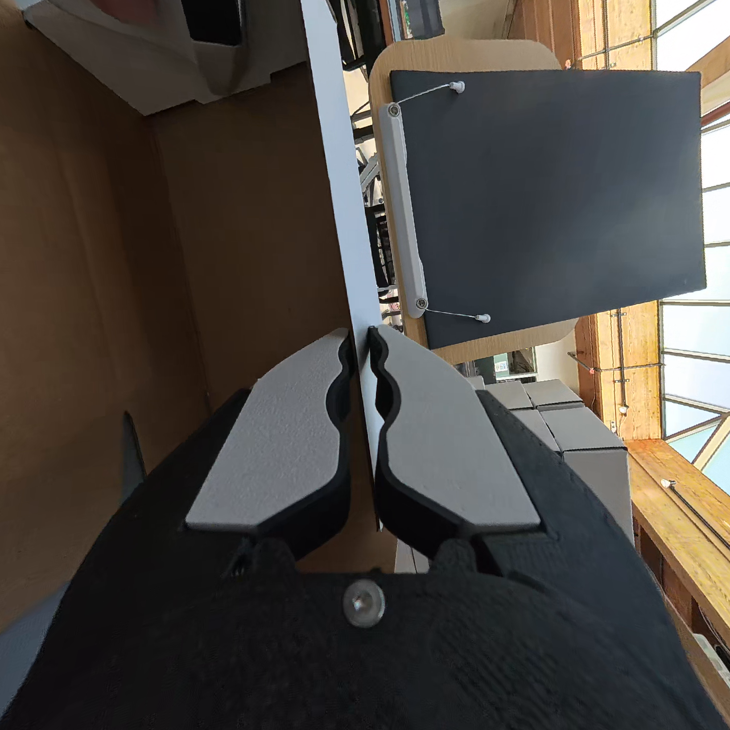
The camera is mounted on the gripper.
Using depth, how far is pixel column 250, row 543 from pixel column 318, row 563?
roughly 116 mm
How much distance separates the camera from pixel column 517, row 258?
The depth is 416 mm.
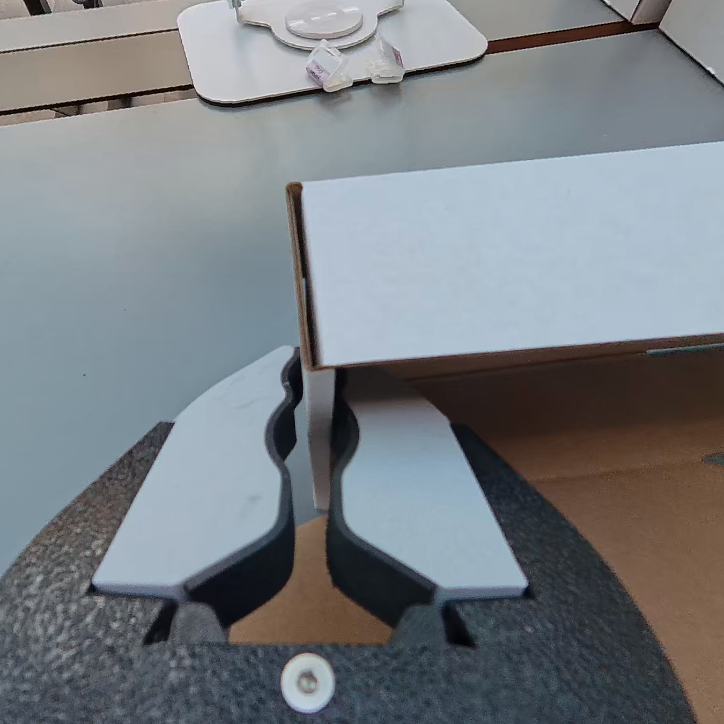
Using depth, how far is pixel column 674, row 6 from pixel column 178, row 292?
roughly 421 mm
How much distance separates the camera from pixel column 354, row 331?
The depth is 82 mm.
